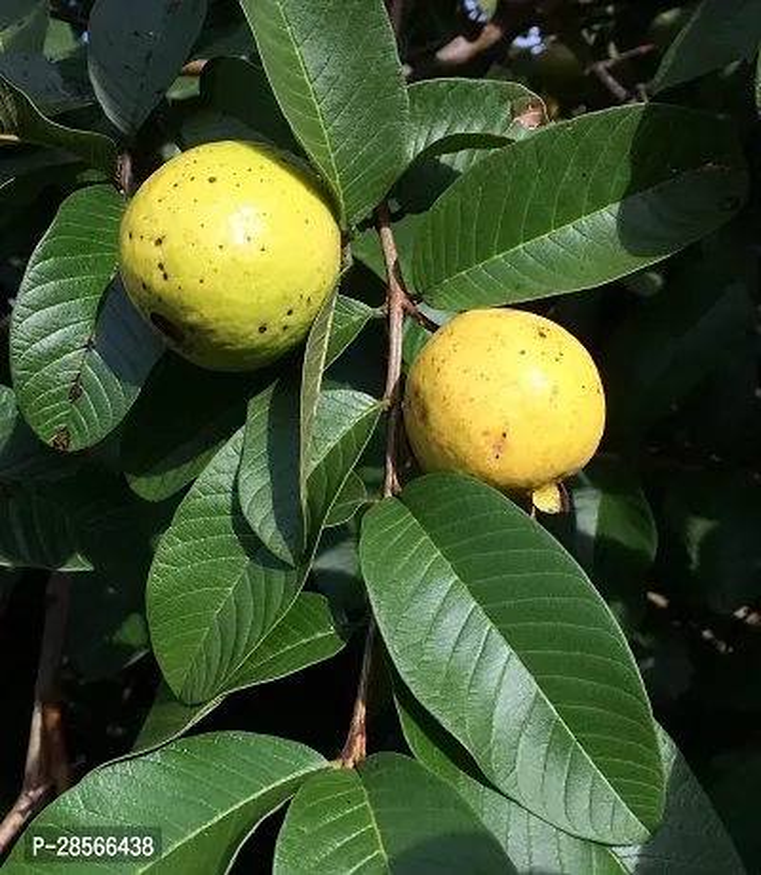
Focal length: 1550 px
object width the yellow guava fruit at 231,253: 58 millimetres.
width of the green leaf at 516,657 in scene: 52 millimetres.
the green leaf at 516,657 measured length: 109 millimetres.
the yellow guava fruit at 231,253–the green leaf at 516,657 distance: 128 millimetres.
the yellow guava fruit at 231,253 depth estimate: 400 millimetres.
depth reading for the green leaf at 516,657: 404 millimetres.
